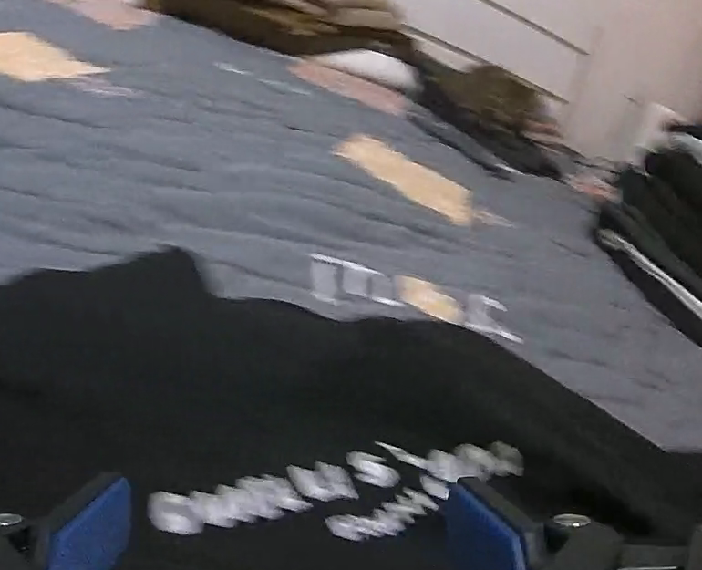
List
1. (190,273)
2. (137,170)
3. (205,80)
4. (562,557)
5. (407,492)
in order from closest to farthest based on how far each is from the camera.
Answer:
(562,557), (407,492), (190,273), (137,170), (205,80)

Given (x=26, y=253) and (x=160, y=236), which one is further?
(x=160, y=236)

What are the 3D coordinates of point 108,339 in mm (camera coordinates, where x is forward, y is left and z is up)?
(310, 115, -25)

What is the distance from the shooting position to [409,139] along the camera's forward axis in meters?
1.175

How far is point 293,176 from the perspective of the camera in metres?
0.740

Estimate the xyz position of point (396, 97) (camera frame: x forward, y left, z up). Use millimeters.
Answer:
(1480, -104, 417)

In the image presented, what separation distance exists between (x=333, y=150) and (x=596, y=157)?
147.0 centimetres

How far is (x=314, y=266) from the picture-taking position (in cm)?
55.3

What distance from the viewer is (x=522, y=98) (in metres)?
1.508

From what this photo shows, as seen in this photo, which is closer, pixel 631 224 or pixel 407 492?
pixel 407 492

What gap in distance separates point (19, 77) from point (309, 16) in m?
0.870

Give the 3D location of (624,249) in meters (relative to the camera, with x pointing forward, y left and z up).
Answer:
(1.056, -0.449, 0.061)

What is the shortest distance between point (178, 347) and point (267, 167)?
1.411ft

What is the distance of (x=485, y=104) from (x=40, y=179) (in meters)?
1.220

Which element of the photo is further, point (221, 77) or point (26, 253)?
point (221, 77)

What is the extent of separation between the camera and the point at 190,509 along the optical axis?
27.6cm

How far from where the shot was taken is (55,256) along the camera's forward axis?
0.401 meters

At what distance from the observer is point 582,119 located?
202.7 centimetres

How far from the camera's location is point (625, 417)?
56.3 cm

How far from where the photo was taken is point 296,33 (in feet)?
4.611

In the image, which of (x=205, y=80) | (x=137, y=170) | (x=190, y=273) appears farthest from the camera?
(x=205, y=80)

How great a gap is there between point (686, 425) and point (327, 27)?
46.18 inches

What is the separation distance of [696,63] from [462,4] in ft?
2.953
